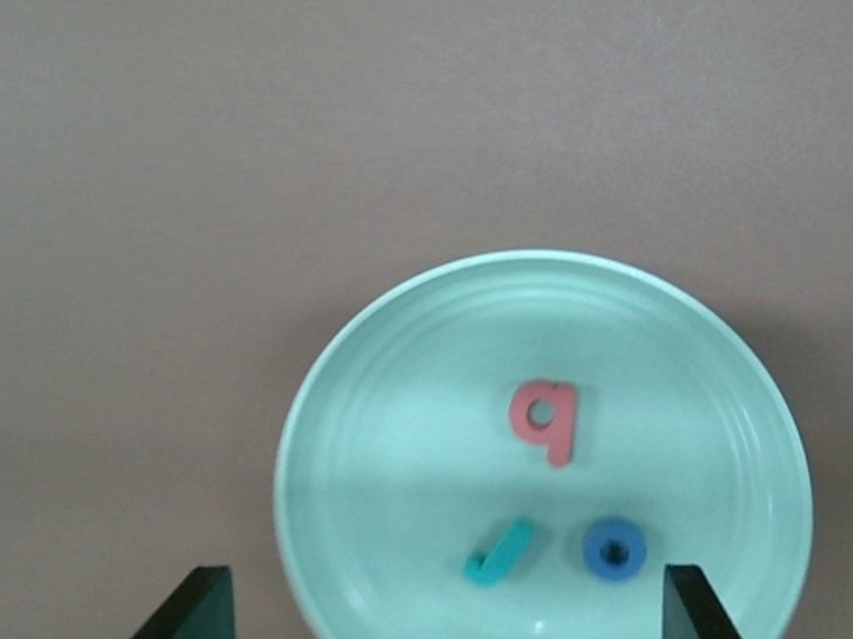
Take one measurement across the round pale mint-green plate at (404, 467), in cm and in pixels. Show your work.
True span ≈ 19.5 cm
Opposite edges: (275, 498), (810, 498)
Apparent span = 810 − 275 = 535 px
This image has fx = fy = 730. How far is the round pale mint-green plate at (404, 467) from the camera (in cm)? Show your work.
Depth = focal length × true span ÷ apparent span = 730 × 19.5 ÷ 535 = 26.6 cm
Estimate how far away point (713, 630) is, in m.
0.12
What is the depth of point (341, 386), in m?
0.28
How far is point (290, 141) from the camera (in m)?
0.28
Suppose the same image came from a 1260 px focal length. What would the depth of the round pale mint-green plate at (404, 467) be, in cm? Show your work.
Depth = focal length × true span ÷ apparent span = 1260 × 19.5 ÷ 535 = 45.9 cm
